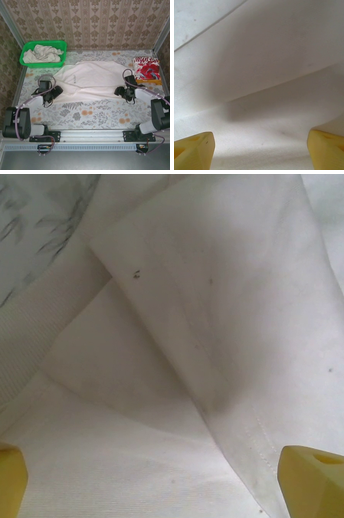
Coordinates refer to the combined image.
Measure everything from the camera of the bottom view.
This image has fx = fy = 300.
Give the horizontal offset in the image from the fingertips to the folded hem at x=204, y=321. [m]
It comes to 0.022 m to the right.
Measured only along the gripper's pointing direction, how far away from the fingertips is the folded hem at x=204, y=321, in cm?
4.6 cm more.
